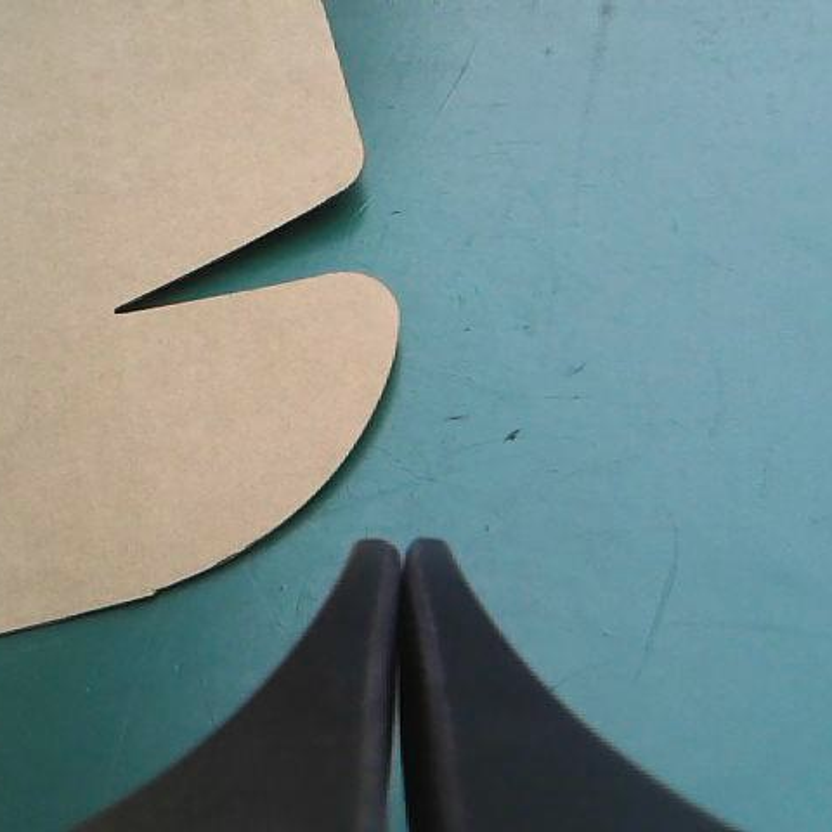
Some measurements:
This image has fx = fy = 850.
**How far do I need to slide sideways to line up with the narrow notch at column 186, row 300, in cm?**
left 7.3 centimetres

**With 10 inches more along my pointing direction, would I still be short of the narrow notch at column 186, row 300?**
no

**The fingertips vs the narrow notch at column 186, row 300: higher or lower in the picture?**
lower

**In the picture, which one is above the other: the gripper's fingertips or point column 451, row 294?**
point column 451, row 294

